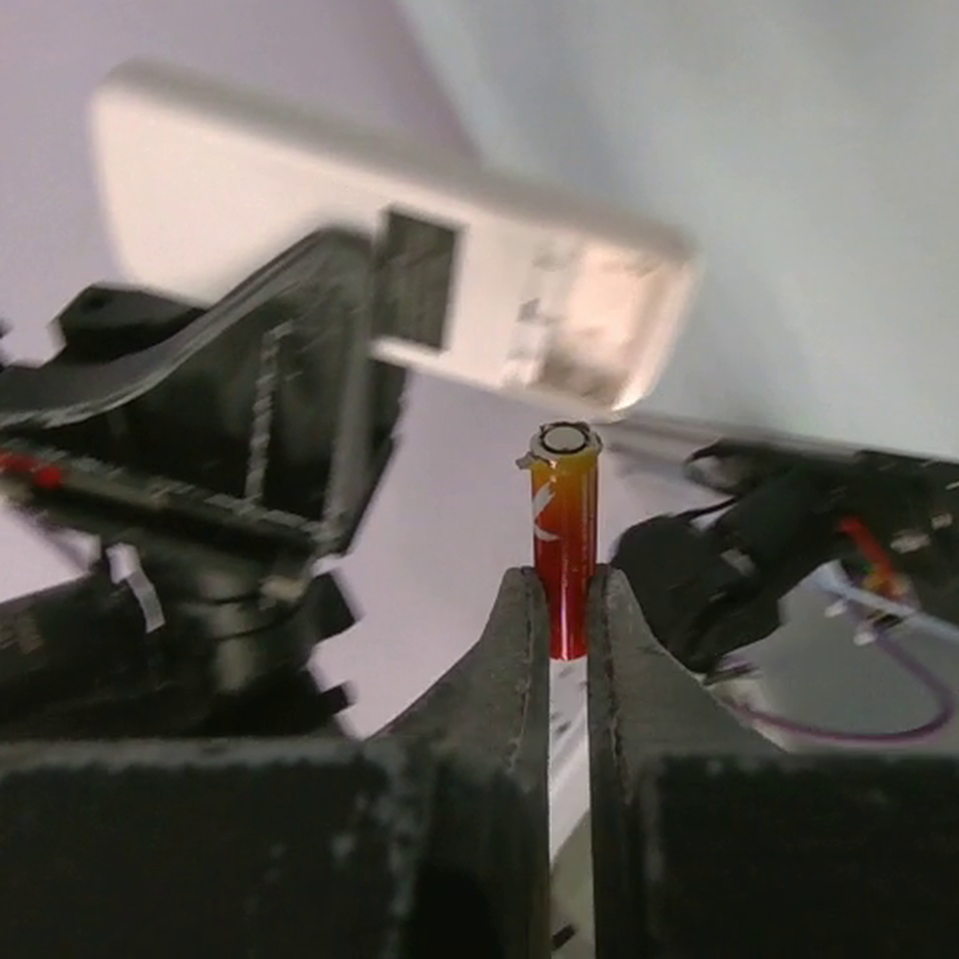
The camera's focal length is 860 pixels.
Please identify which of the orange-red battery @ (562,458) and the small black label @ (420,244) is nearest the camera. orange-red battery
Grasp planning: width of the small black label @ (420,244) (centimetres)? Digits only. 1.7
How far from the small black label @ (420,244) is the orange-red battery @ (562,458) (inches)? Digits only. 3.6
